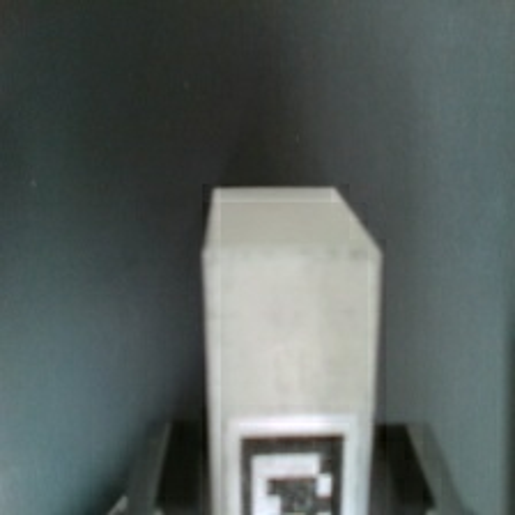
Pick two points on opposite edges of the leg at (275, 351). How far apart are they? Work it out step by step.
True size: about 3.1 cm
Edge pixels: (205, 351), (375, 351)
Size in pixels = 375 - 205 = 170 px
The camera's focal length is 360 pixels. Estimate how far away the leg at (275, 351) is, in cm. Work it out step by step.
Distance = focal length * true size / size in pixels = 360 * 3.1 / 170 = 6.6 cm
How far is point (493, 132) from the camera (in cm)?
9.2
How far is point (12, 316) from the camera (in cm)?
9.0
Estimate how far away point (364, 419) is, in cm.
6.8
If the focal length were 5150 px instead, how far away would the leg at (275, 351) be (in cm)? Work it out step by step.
Distance = focal length * true size / size in pixels = 5150 * 3.1 / 170 = 93.9 cm
